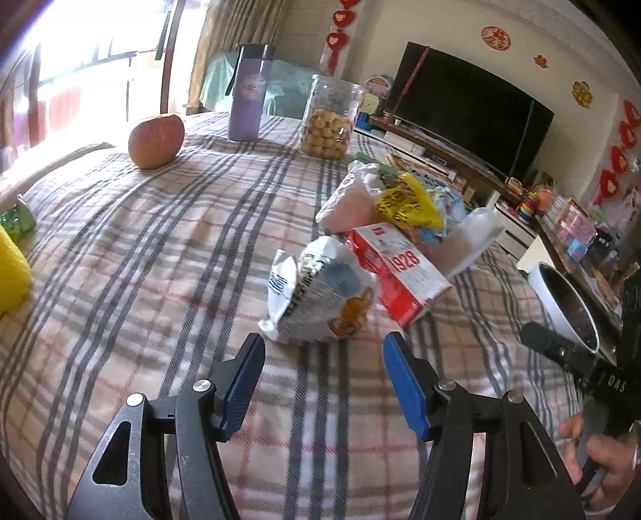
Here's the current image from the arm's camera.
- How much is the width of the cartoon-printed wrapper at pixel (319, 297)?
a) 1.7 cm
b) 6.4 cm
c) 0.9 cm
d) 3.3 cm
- b
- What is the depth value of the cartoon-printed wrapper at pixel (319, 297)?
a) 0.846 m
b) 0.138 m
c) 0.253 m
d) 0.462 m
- b
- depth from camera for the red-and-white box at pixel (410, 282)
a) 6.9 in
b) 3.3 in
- a
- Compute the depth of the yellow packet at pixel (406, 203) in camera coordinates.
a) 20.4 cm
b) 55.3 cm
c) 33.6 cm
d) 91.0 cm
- a
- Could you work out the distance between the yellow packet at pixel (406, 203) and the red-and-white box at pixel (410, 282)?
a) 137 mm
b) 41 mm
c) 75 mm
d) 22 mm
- c
